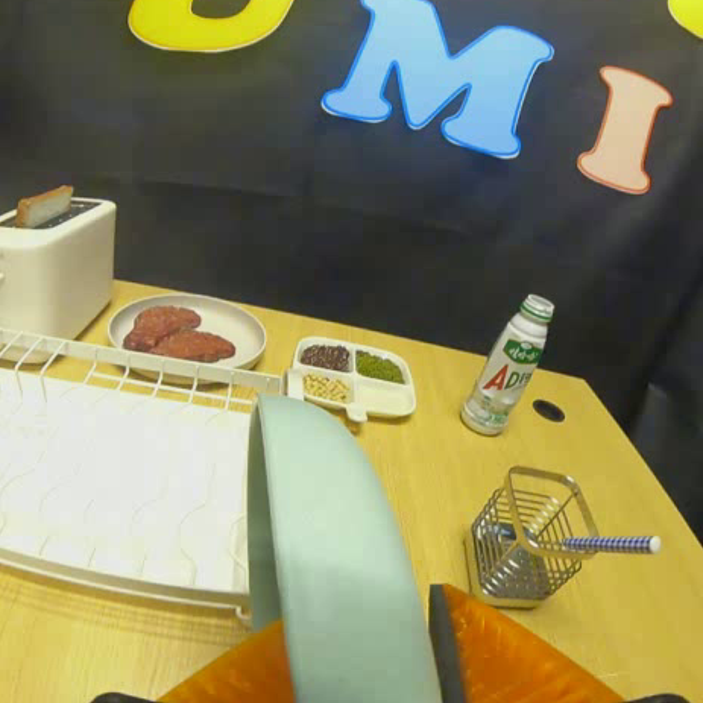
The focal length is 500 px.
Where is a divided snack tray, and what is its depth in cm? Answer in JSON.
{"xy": [354, 377], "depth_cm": 62.6}
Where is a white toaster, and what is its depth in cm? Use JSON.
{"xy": [40, 267], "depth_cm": 38.3}
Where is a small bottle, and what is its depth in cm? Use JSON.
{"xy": [509, 366], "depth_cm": 56.5}
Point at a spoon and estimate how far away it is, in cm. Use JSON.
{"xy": [608, 542], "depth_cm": 32.0}
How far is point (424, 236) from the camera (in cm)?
83.1
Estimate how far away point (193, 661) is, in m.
0.257
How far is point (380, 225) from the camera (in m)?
0.807
